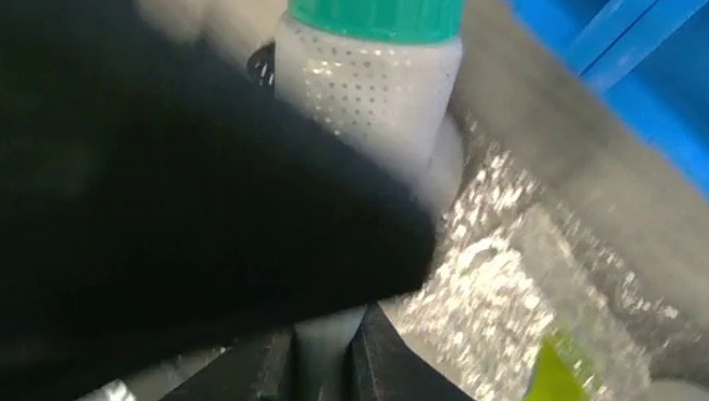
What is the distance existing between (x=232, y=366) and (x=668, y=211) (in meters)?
0.294

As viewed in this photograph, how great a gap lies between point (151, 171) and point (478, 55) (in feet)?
1.057

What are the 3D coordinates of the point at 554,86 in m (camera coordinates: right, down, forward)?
(0.103, -0.059, 0.335)

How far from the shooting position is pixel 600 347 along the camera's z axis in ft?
0.944

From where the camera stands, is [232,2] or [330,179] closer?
[330,179]

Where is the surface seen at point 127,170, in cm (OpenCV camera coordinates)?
(-1.6, -0.2, 4.3)

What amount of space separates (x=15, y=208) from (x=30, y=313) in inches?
0.42

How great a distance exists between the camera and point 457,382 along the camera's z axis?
11.84 inches

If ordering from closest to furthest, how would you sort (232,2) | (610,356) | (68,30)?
(68,30), (610,356), (232,2)

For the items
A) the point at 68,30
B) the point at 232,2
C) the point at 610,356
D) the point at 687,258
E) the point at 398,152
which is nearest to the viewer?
the point at 68,30

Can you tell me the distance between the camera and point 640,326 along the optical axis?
345 millimetres

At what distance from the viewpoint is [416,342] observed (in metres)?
0.305

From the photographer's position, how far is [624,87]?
270 millimetres

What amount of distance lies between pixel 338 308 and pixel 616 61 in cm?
22.0

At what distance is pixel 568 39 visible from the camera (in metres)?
0.275

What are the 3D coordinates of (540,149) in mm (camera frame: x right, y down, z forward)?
(99, -27, 345)

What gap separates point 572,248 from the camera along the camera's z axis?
350 mm

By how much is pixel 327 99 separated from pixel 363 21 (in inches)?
0.57

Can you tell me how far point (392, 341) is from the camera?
10.5cm

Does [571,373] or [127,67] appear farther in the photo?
[571,373]

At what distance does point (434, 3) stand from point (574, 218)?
27.5cm

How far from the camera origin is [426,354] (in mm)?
304

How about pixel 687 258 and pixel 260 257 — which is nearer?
pixel 260 257
